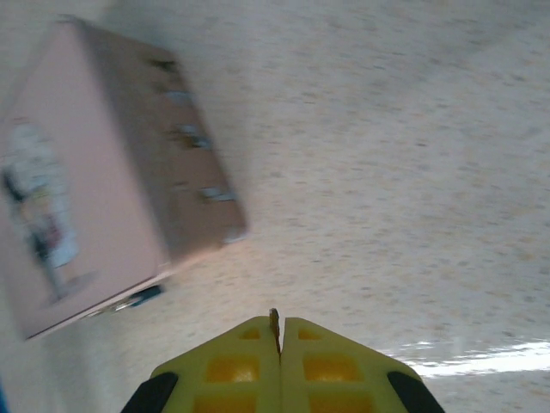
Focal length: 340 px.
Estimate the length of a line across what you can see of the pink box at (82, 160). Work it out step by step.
True size ≈ 17.8 cm
Edges: (37, 54), (139, 290)
Size in the image = √((139 - 37)² + (290 - 54)²) = 257 px
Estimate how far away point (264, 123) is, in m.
0.245
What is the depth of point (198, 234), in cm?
21.9
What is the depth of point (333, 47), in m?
0.210
